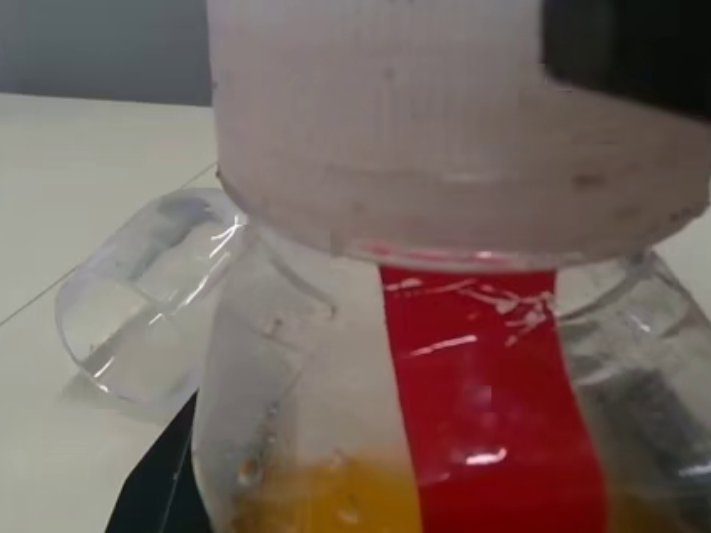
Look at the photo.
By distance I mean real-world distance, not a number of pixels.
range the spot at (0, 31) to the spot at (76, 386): 61.6 cm
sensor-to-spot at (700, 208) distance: 6.8 cm
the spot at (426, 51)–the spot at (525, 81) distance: 0.8 cm
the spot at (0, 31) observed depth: 71.7 cm
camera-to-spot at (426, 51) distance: 5.3 cm
